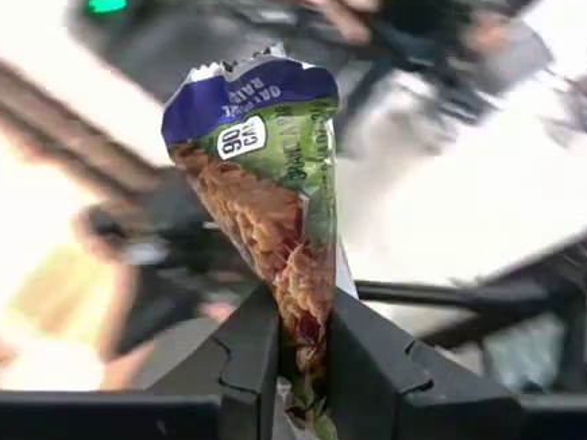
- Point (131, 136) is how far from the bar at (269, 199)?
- Approximately 56.7 cm.
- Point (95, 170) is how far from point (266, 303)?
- Approximately 51.8 cm.
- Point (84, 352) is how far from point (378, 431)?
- Approximately 42.7 cm.
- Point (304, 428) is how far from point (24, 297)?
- Approximately 41.7 cm.
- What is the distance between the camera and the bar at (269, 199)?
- Approximately 8.6 cm.
